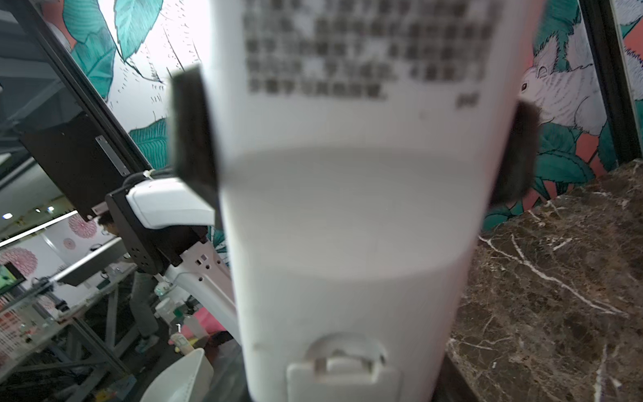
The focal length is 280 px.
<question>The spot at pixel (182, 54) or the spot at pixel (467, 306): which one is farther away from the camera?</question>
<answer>The spot at pixel (182, 54)</answer>
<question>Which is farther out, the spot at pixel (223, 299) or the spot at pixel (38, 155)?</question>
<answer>The spot at pixel (38, 155)</answer>
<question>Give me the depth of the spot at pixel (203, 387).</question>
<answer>48.5 centimetres</answer>
